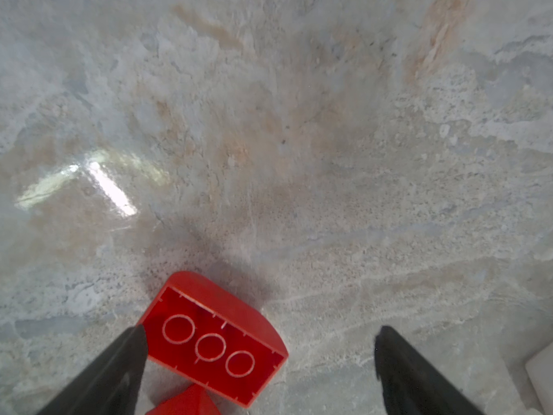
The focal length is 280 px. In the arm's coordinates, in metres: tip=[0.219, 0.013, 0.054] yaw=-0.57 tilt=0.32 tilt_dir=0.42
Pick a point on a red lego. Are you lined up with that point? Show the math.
Red lego: pixel (210, 336)
Going straight down, the gripper lands at: (246, 271)
Error right in the image ~ -0.018 m
Error up in the image ~ -0.019 m
Image right, in the arm's axes = (cos(yaw), sin(yaw)) = (cos(-0.57), sin(-0.57)) = (0.842, -0.540)
Image up, in the arm's axes = (-sin(yaw), cos(yaw)) = (0.540, 0.842)
Move = error right * image right + error up * image up = -0.018 * (0.842, -0.540) + (-0.019) * (0.540, 0.842) = (-0.025, -0.006) m
New position = tip + move = (0.219, 0.013) + (-0.025, -0.006) = (0.194, 0.007) m
Distance to move = sqrt((-0.025)**2 + (-0.006)**2) = 0.026 m
Lined up (within 0.02 m)? 0.026 >= 0.02, so no
